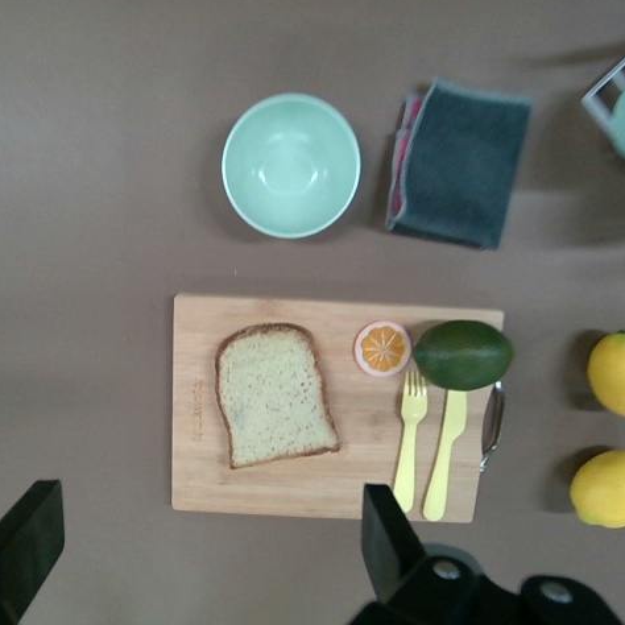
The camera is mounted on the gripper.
| the cutting board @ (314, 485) side relative to gripper (left/right) | right |
| the orange slice side relative to gripper (left/right) | right |
| fingers to the cutting board forward along the gripper's axis (centimetres) | 36.3 |
